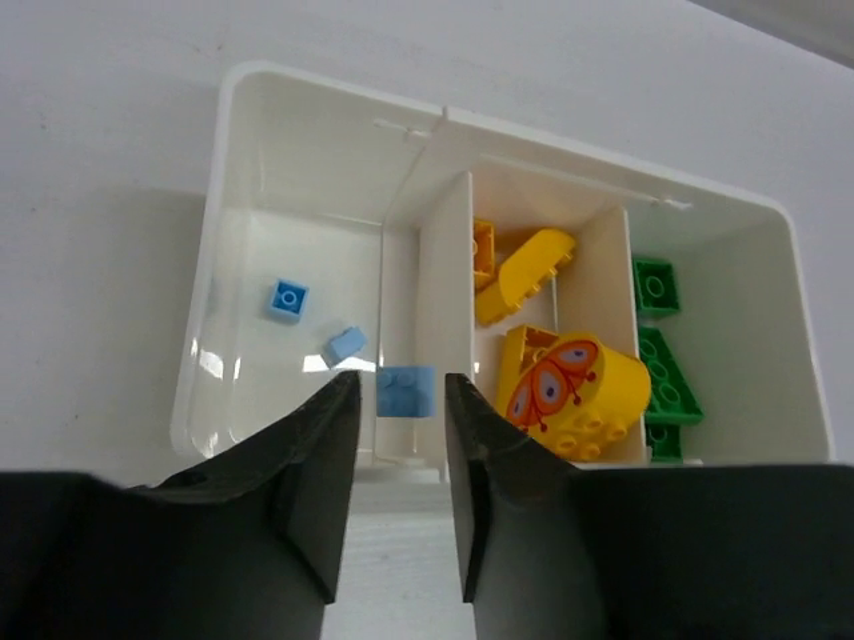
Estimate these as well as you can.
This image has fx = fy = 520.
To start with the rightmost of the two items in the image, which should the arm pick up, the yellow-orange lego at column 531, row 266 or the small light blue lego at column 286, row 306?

The yellow-orange lego

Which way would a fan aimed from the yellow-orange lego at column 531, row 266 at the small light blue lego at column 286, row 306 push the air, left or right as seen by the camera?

Left

